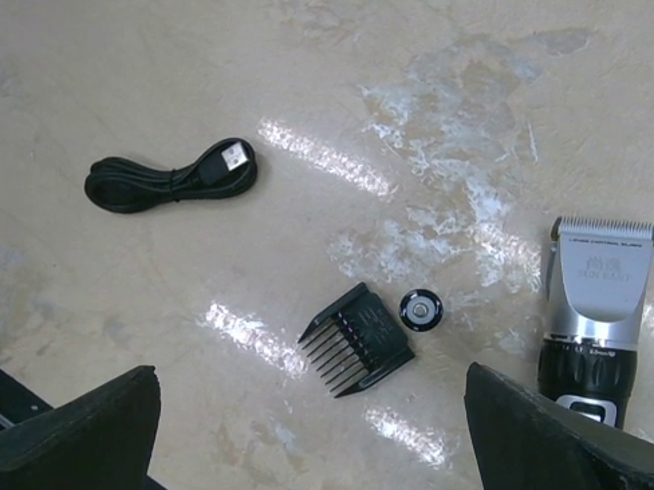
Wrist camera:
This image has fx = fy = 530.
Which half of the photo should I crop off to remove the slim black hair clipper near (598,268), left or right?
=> Right.
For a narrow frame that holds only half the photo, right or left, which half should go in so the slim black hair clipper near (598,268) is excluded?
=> Left.
